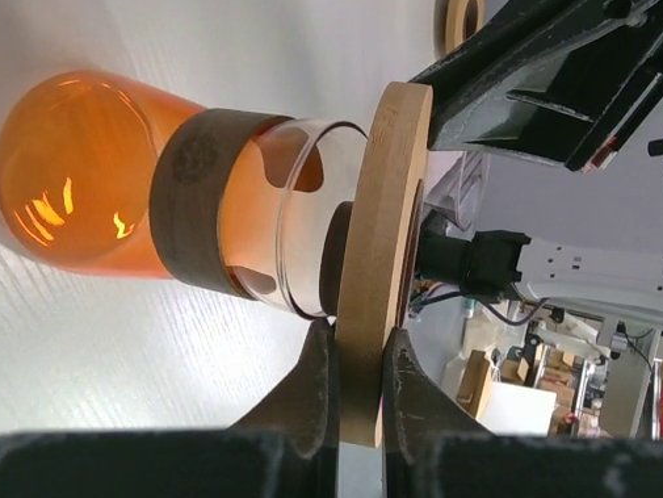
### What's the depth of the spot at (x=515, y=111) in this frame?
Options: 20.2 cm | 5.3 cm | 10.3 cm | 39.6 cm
20.2 cm

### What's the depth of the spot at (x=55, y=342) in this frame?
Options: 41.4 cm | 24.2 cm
24.2 cm

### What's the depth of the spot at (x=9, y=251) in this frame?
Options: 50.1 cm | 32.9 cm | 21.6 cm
21.6 cm

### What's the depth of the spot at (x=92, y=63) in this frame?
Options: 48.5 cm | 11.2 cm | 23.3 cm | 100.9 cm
23.3 cm

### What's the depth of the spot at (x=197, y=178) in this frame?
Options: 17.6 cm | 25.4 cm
17.6 cm

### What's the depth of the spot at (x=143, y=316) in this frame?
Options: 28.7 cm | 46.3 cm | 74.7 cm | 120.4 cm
28.7 cm

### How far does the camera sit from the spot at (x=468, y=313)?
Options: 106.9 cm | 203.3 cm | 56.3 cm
106.9 cm

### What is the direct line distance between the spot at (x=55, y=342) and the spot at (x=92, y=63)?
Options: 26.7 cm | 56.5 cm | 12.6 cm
12.6 cm

